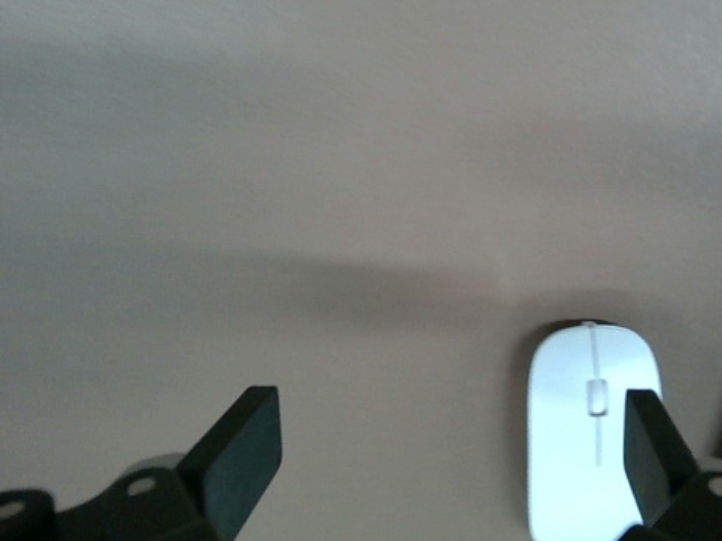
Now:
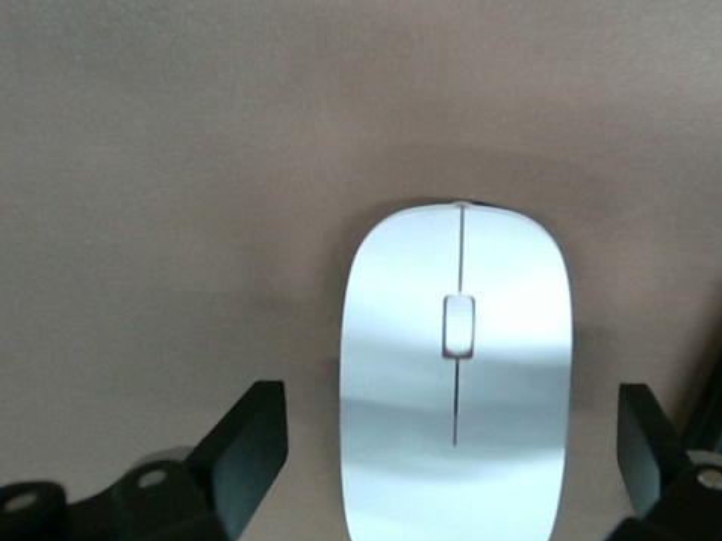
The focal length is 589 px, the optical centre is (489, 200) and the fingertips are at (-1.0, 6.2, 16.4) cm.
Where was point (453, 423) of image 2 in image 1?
[597, 456]
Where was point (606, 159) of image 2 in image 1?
[669, 289]
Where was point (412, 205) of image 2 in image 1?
[561, 327]
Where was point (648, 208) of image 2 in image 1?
[695, 314]
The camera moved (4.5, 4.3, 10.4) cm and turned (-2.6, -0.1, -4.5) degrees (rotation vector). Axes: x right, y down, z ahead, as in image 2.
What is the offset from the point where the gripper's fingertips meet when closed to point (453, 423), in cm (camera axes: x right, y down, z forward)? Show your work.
Match in image 1: (597, 456)
Lens distortion: small
Corrected for the turn = (597, 456) rotated by (2.6, 0.1, 4.5) degrees = (577, 432)
Parallax in x = 577 - 453 = 124 px
Pixels from centre = 577 - 489 = 88 px
Depth = (focal length · move right - pixels from centre · move ahead) / parallax = (589 · 4.5 - 88 · 10.4) / 124 = (2650.5 - 915.2) / 124 = 1735.3 / 124 = 14.0 cm
Right of the camera = (x - centre x) · depth / focal length = (453 - 489) · 14.0 / 589 = -0.9 cm
Down from the camera = (y - centre y) · depth / focal length = (423 - 200) · 14.0 / 589 = 5.3 cm
Offset = (right, down, depth) - fingertips = (-0.9, 5.3, 14.0) - (-1.0, 6.2, 16.4) = (0.1, -0.9, -2.4) cm
Is that point where the fingertips would close? maybe
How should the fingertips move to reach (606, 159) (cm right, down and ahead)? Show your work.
Match in image 1: (669, 289)
Lens distortion: small
Corrected for the turn = (669, 289) rotated by (2.6, 0.1, 4.5) degrees = (663, 276)
Parallax in y = 276 - 159 = 117 px
Pixels from centre = 276 - 200 = 76 px
Depth = (focal length · move down - pixels from centre · move ahead) / parallax = (589 · 4.3 - 76 · 10.4) / 117 = (2532.7 - 790.4) / 117 = 1742.3 / 117 = 14.9 cm
Right of the camera = (x - centre x) · depth / focal length = (606 - 489) · 14.9 / 589 = 3.0 cm
Down from the camera = (y - centre y) · depth / focal length = (159 - 200) · 14.9 / 589 = -1.0 cm
Offset = (right, down, depth) - fingertips = (3.0, -1.0, 14.9) - (-1.0, 6.2, 16.4) = (4.0, -7.2, -1.5) cm
Is that point where the fingertips would close? no
